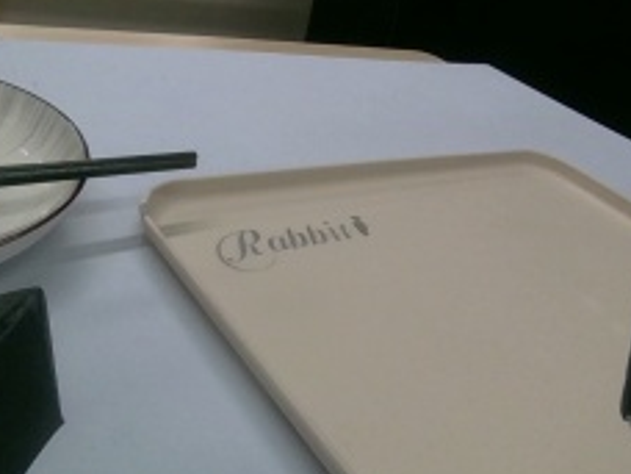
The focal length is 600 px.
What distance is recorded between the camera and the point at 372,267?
1.019ft

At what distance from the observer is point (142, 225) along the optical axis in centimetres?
28.5

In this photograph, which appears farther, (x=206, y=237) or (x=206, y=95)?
(x=206, y=95)

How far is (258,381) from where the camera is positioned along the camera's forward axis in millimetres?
225

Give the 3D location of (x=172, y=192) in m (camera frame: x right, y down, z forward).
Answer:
(-0.073, -0.022, 0.304)

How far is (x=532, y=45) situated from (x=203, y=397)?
1.082 metres

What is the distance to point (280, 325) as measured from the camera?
25.3 centimetres

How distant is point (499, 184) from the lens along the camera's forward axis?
457mm

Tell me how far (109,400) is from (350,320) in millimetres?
113

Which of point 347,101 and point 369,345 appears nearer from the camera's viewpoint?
point 369,345

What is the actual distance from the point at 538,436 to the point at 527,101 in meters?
0.531

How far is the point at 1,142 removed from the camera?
287mm

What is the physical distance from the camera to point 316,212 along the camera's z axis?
0.343 m

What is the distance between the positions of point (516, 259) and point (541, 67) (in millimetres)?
853

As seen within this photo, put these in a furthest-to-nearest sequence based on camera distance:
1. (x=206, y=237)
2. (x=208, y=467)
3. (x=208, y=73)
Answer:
(x=208, y=73), (x=206, y=237), (x=208, y=467)

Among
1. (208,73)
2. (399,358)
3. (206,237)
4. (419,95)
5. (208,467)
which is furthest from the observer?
(419,95)

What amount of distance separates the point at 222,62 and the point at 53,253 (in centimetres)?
30.8

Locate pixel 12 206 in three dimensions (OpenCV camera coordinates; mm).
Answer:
(-132, -13, 255)

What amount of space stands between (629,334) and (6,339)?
13.19 inches

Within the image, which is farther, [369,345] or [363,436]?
[369,345]

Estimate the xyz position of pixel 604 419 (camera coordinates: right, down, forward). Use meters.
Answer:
(0.126, 0.080, 0.265)

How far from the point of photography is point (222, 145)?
0.383m

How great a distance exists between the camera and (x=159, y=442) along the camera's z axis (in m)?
0.190
